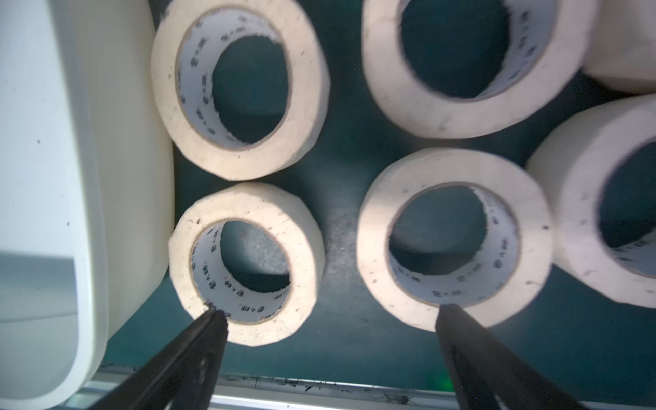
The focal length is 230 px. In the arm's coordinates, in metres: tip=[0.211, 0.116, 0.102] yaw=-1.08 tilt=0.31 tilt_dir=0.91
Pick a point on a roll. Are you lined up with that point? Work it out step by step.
Roll: at (497, 282)
Where the gripper would land: (343, 240)
Gap right in the picture ≈ 0.104 m
Gap up in the picture ≈ -0.010 m
Picture right, in the arm's axes = (cos(yaw), sin(yaw)) = (cos(-1.08), sin(-1.08)) = (0.471, -0.882)
Picture up, in the arm's axes = (-sin(yaw), cos(yaw)) = (0.882, 0.471)
Move = gap right × picture right + gap up × picture up = 0.104 × (0.471, -0.882) + (-0.010) × (0.882, 0.471) = (0.040, -0.096) m
New position = tip + move = (0.211, 0.116) + (0.040, -0.096) = (0.251, 0.020) m
Distance to move = √(0.040² + (-0.096)²) = 0.104 m
Lined up (within 0.02 m)? 0.104 ≥ 0.02, so no
